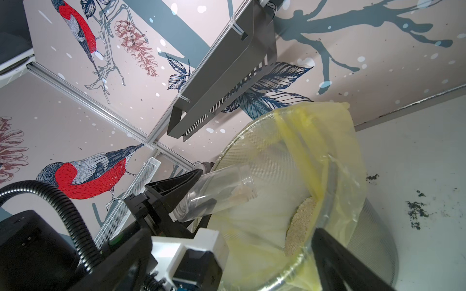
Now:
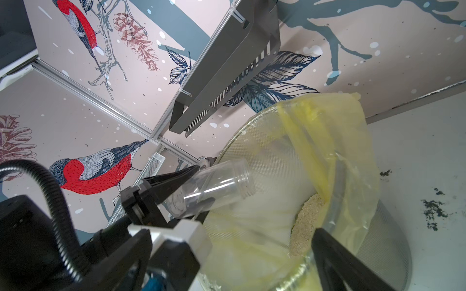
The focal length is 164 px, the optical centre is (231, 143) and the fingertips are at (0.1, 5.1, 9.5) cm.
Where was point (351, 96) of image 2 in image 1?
[341, 105]
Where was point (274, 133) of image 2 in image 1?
[270, 138]
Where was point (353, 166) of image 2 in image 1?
[343, 166]
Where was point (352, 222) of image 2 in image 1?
[343, 216]
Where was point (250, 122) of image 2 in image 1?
[248, 127]
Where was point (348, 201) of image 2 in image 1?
[339, 197]
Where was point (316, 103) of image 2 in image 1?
[310, 111]
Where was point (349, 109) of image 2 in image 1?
[339, 117]
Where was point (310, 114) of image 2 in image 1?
[305, 121]
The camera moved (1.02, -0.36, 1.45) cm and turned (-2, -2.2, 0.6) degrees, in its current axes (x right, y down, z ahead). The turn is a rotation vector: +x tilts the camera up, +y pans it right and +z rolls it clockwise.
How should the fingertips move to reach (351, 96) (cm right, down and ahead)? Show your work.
Match in image 1: (341, 105)
Lens distortion: small
Corrected for the turn = (341, 105) rotated by (2, 2.2, -0.6) degrees = (351, 97)
Shift in y = 97 - 96 = 1 px, too small to triangulate
Depth by eye: about 19.5 cm
Right of the camera: about 14.3 cm
Down from the camera: about -5.2 cm
From the fingertips = (right, down, depth) - fingertips = (14.3, -5.2, 19.5) - (0.1, 5.1, 9.5) = (14.2, -10.3, 10.0) cm
Would closing now pinch that exact spot? no
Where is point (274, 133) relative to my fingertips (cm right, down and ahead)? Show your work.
Match in image 1: (270, 138)
Lens distortion: small
Corrected for the turn = (270, 138) rotated by (2, 2.2, -0.6) degrees = (277, 132)
Shift in x = 277 - 274 = 3 px, too small to triangulate
Depth by eye: about 32.2 cm
Right of the camera = (x - centre x) * depth / focal length = (274 - 231) * 32.2 / 164 = 8.4 cm
Down from the camera = (y - centre y) * depth / focal length = (133 - 143) * 32.2 / 164 = -2.0 cm
From the fingertips = (right, down, depth) - fingertips = (8.4, -2.0, 32.2) - (0.1, 5.1, 9.5) = (8.3, -7.1, 22.7) cm
Would closing now pinch that exact spot? no
